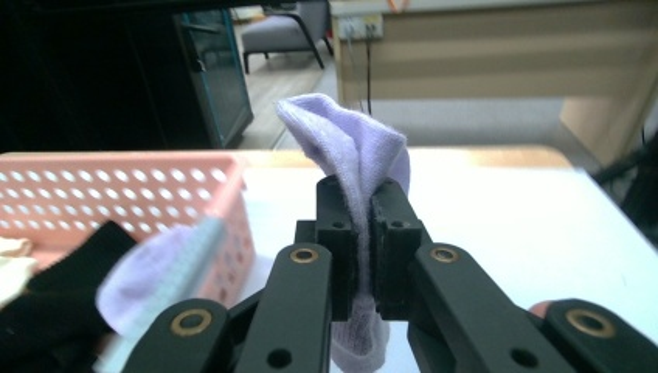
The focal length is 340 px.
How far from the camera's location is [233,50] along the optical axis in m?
1.81

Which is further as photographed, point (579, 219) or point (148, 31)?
point (148, 31)

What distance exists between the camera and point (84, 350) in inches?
7.31

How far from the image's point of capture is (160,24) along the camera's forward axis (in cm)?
122.0

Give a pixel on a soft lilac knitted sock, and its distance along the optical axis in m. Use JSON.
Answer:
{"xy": [353, 146], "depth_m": 0.099}

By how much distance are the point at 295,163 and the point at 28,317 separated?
0.28m

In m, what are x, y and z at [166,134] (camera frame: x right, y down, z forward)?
(-0.667, -0.213, 1.390)

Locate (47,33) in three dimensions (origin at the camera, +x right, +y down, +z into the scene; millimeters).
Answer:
(-963, -523, 1149)

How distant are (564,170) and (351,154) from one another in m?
0.30

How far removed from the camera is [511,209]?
27.4cm

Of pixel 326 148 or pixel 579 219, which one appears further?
pixel 579 219

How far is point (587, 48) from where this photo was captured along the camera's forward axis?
1.20m

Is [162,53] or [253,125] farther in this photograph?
[253,125]

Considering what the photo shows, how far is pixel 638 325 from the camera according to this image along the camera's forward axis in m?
0.18

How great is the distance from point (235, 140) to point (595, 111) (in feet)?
5.80

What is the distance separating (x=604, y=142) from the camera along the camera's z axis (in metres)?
1.46

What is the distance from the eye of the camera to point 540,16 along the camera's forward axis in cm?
116.9

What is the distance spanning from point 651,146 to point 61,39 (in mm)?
1939
